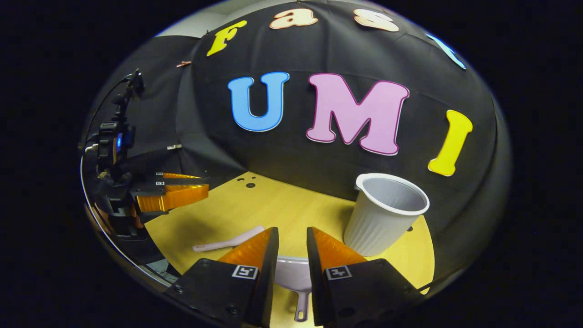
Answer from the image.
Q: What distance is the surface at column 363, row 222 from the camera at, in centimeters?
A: 33.6
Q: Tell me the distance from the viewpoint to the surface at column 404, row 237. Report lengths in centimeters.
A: 40.8
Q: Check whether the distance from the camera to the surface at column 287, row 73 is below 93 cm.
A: yep
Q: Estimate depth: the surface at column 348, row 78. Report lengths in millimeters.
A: 390
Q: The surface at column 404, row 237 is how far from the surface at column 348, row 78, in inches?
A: 29.1
